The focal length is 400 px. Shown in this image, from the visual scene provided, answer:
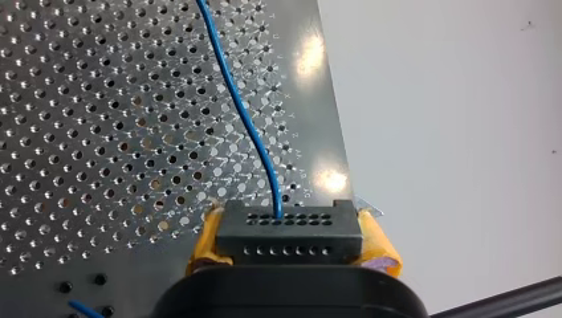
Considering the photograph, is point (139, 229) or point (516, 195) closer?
point (139, 229)

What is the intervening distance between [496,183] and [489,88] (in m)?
0.26

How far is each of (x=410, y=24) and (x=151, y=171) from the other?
2.880 feet

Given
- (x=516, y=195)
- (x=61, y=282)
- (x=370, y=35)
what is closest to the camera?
(x=61, y=282)

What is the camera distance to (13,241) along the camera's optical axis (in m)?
0.35

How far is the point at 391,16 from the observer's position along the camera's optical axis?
101.6 cm

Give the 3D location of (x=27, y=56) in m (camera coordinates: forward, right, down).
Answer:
(0.357, -0.228, -0.102)

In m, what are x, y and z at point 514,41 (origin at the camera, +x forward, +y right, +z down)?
(1.113, 0.646, -0.357)

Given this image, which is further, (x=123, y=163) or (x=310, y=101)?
(x=310, y=101)

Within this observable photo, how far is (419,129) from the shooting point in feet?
3.39

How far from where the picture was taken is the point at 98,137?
367 millimetres

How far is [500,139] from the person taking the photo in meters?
1.08

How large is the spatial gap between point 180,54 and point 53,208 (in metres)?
0.18

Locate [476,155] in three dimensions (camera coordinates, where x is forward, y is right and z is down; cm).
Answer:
(106.5, 51.5, -3.9)

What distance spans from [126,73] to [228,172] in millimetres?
132

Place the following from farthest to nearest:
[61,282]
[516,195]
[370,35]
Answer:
[516,195] → [370,35] → [61,282]

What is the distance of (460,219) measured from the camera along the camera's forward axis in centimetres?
105.8

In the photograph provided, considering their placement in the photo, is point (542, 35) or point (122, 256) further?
point (542, 35)

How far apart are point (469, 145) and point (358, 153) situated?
1.021 feet

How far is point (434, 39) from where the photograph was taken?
3.419 ft

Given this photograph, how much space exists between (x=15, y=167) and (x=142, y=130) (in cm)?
11.3

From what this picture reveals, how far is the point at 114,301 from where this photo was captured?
14.47 inches

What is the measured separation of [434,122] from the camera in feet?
3.42
